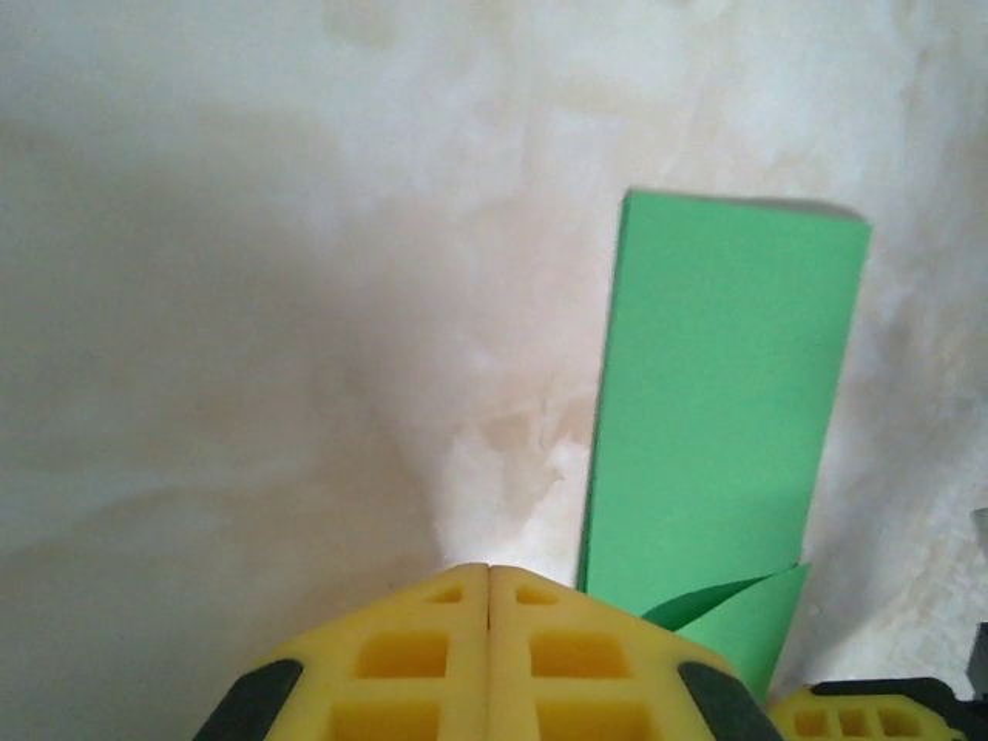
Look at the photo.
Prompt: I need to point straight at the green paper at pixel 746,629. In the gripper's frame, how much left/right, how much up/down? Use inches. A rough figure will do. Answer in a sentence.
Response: To line the gripper up with the green paper at pixel 746,629 in its own frame, it should move 3 inches to the right and 3 inches down.

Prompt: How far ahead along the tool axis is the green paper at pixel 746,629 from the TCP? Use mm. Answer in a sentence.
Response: The forward distance from the fingertips along the approach axis to the green paper at pixel 746,629 is 57 millimeters.

